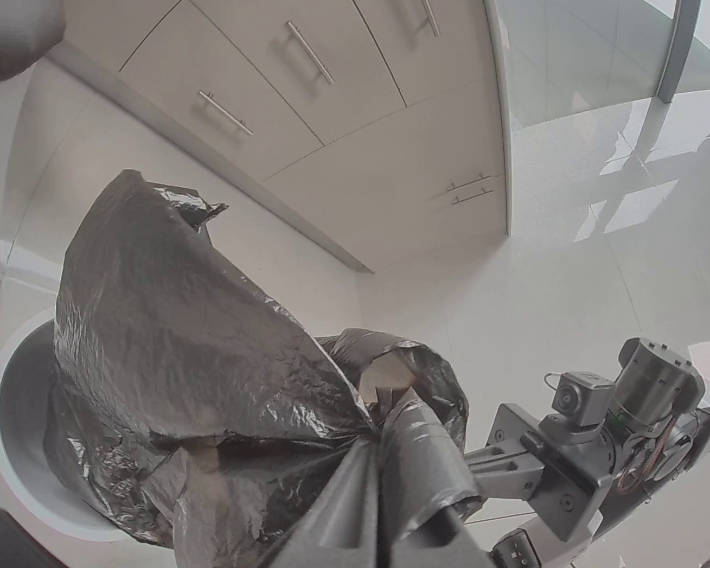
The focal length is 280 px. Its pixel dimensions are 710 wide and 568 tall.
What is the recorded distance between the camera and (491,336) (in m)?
1.059

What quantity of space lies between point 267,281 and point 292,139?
1.380 feet

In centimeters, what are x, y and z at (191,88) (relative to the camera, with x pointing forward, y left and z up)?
(47.0, 34.3, 40.3)

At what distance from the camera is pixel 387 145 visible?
0.685 metres

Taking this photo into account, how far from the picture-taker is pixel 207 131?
0.577m

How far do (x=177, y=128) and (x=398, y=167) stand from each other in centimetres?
60.3

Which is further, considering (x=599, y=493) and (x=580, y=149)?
(x=580, y=149)

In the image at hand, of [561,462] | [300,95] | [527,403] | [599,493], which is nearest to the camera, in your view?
[599,493]

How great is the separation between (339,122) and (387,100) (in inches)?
4.79

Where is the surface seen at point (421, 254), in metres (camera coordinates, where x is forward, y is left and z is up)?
(1.267, -0.305, 0.140)

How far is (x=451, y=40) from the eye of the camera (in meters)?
0.431

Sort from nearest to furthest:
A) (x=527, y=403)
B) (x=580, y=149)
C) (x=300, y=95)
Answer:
(x=300, y=95)
(x=527, y=403)
(x=580, y=149)

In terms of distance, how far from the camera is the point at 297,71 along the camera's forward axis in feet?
1.587

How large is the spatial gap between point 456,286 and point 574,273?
0.513 metres

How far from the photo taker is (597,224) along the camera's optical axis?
94.9 centimetres

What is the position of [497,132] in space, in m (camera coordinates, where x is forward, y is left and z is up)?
(0.648, -0.374, 0.412)

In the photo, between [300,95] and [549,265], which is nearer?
[300,95]

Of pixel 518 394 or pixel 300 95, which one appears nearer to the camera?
pixel 300 95

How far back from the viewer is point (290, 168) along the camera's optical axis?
730 millimetres

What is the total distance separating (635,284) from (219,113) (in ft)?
4.905

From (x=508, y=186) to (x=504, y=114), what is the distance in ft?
1.042

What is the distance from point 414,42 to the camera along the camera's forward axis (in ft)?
1.436

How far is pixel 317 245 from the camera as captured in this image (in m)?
1.207
